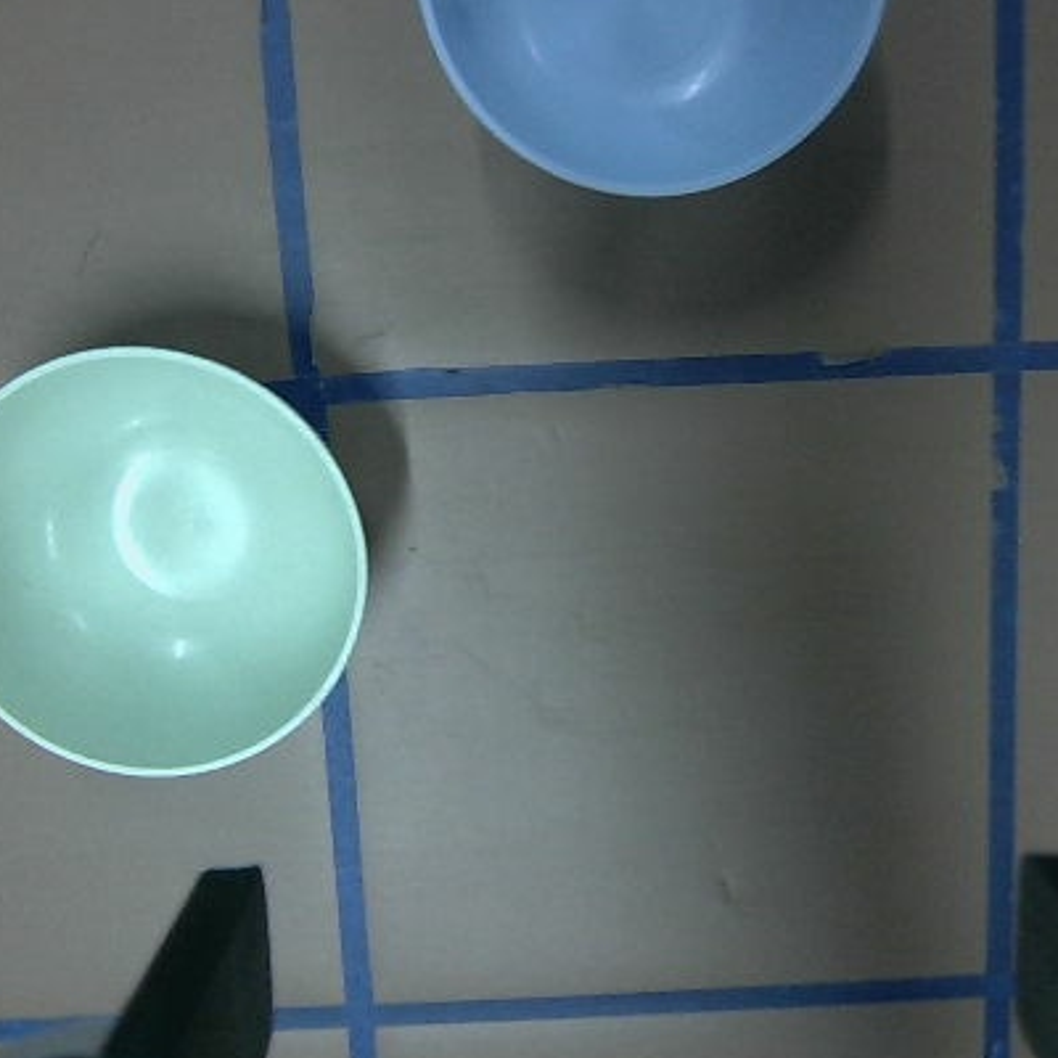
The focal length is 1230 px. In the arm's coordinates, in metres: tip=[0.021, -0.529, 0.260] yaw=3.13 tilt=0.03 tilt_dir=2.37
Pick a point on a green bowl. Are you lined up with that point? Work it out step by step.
Green bowl: at (146, 546)
Spot straight below the gripper: (565, 508)
Gap right in the image: about -0.145 m
Gap up in the image: about -0.009 m
Image right, in the arm's axes = (cos(yaw), sin(yaw)) = (cos(3.13), sin(3.13)) = (-1.000, 0.012)
Image up, in the arm's axes = (-sin(yaw), cos(yaw)) = (-0.012, -1.000)
Move = gap right * image right + gap up * image up = -0.145 * (-1.000, 0.012) + (-0.009) * (-0.012, -1.000) = (0.145, 0.007) m
Target = tip + move = (0.021, -0.529) + (0.145, 0.007) = (0.166, -0.522) m
Length of the move = sqrt(0.145^2 + 0.007^2) = 0.145 m
Lined up (within 0.02 m)? 0.145 >= 0.02, so no
